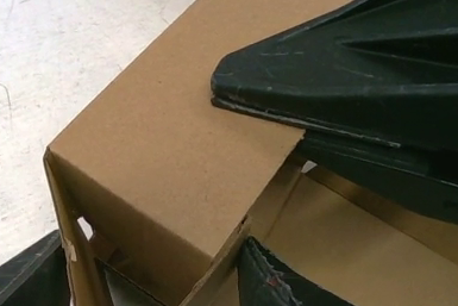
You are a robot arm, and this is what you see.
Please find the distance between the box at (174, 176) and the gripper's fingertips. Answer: 3.0 centimetres
